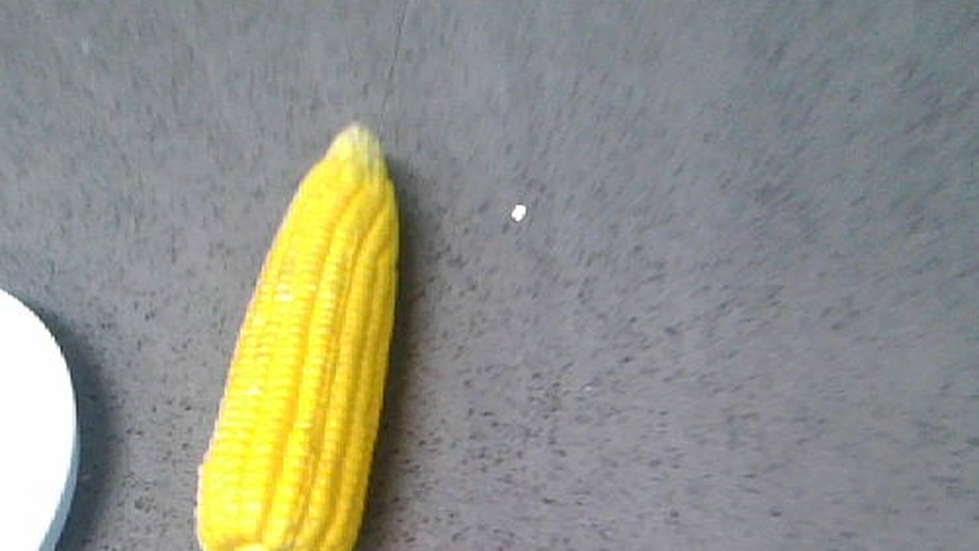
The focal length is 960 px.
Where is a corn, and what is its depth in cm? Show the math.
Location: (284, 471)
Edges: (237, 344), (386, 370)
Size in pixels = sqrt((386 - 237)**2 + (370 - 344)**2) = 151 px
Actual size ~ 4.8 cm
Distance = focal length * actual size / size in pixels = 960 * 4.8 / 151 = 30.5 cm
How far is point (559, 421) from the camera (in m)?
0.327
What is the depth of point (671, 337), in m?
0.338
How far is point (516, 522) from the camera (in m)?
0.310
